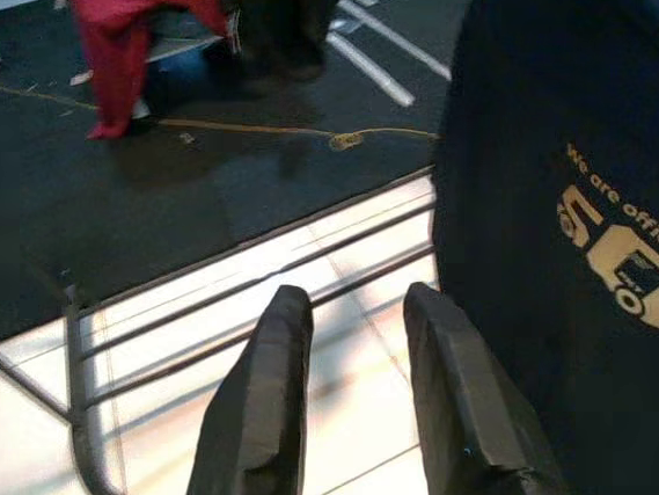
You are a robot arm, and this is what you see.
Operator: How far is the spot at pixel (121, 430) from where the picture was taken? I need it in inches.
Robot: about 31.3in
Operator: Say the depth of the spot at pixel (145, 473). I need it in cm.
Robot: about 74.9cm
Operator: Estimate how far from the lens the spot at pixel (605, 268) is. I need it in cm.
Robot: about 32.6cm
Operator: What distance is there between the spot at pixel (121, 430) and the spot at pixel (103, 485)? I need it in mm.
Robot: about 86mm
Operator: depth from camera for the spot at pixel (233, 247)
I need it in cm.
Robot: about 105.9cm
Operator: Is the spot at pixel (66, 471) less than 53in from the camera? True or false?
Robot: true
